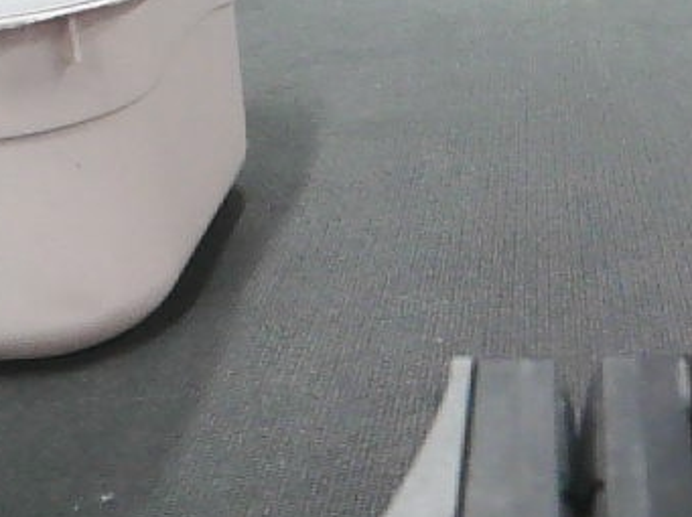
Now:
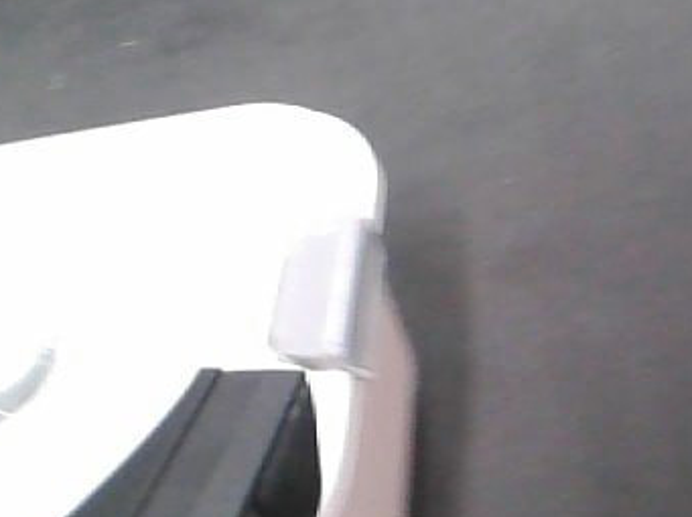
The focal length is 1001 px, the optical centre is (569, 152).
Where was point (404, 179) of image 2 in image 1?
[274, 83]
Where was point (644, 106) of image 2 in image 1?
[513, 56]
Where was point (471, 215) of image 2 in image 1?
[333, 103]
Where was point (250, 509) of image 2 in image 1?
on the gripper
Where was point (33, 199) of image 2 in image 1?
out of view
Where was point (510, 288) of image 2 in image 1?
[357, 140]
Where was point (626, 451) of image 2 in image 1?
[442, 224]
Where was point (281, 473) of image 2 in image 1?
on the gripper
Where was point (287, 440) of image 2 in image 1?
on the gripper
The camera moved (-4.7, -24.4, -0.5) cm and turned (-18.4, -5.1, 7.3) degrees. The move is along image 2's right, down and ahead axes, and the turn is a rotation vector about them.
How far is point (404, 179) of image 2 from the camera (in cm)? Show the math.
Same point in image 1: (274, 83)
Lens distortion: small
With the camera's turn undone = (274, 83) rotated by (18.4, 5.1, -7.3) degrees = (324, -217)
Parallax in y = -217 − 179 = -396 px
Pixels from centre = -217 − 152 = -369 px
Depth = (focal length × move down − pixels from centre × move ahead) ÷ parallax = (1001 × (-24.4) − (-369) × (-0.5)) ÷ (-396) = (-24424.4 − 184.5) ÷ (-396) = -24608.9 ÷ (-396) = 62.1 cm
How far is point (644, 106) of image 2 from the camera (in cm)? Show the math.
Same point in image 1: (513, 56)
Lens distortion: small
With the camera's turn undone = (513, 56) rotated by (18.4, 5.1, -7.3) degrees = (567, -287)
Parallax in y = -287 − 106 = -393 px
Pixels from centre = -287 − 152 = -439 px
Depth = (focal length × move down − pixels from centre × move ahead) ÷ parallax = (1001 × (-24.4) − (-439) × (-0.5)) ÷ (-393) = (-24424.4 − 219.5) ÷ (-393) = -24643.9 ÷ (-393) = 62.7 cm
